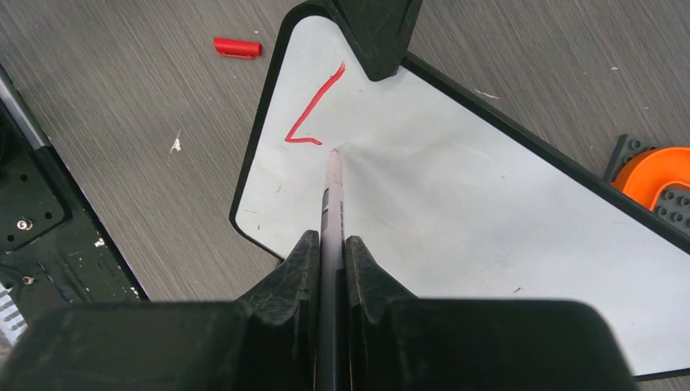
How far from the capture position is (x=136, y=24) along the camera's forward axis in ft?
1.05

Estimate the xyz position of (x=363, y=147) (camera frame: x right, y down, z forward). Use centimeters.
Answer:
(1.2, -2.8, 18.9)

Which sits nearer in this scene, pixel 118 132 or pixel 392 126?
pixel 392 126

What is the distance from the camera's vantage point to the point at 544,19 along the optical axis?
0.32 m

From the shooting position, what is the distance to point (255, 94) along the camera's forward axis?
32.5 cm

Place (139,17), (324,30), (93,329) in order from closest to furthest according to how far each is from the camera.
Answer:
1. (93,329)
2. (324,30)
3. (139,17)

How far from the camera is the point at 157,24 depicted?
32.0 centimetres

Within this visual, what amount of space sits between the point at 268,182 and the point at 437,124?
12.4cm

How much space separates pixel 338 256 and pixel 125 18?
33.3cm

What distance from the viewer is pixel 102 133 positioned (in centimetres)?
32.5

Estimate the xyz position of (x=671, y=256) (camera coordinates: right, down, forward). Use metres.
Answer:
(0.154, 0.026, 0.162)

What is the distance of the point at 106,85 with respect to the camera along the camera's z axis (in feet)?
1.06

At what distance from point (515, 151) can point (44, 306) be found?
41.5 centimetres

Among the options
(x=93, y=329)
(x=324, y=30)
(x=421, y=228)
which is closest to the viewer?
(x=93, y=329)

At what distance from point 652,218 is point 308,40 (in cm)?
17.3

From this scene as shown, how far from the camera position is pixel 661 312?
18.6 cm

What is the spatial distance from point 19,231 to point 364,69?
0.36 m

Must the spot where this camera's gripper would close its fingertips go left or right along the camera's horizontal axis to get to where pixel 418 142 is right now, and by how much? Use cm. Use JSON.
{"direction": "right", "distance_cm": 4.1}

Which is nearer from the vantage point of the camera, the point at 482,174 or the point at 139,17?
the point at 482,174

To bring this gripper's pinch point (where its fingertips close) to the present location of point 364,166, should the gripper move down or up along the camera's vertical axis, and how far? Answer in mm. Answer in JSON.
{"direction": "up", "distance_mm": 37}

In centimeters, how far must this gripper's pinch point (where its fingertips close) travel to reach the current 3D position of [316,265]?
3.9

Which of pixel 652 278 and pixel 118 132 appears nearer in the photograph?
pixel 652 278

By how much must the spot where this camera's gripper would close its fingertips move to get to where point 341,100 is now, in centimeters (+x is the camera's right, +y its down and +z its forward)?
(0.3, -6.7, 2.6)

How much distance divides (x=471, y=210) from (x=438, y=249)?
0.128 ft

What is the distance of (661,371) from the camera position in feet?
0.71

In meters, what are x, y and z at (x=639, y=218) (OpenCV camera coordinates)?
(0.134, 0.008, 0.156)

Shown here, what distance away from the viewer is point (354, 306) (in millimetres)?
83
